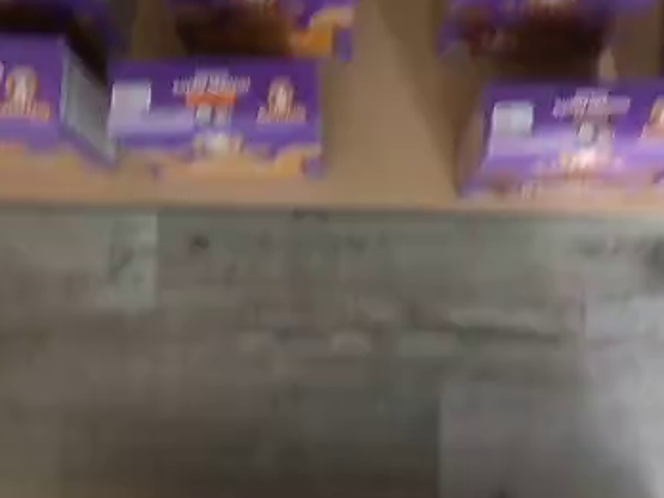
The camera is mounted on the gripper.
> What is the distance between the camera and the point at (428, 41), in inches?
36.6 in
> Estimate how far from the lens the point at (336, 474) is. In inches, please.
38.9 in
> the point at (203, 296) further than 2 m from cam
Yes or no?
no
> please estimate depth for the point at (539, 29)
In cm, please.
84.1 cm
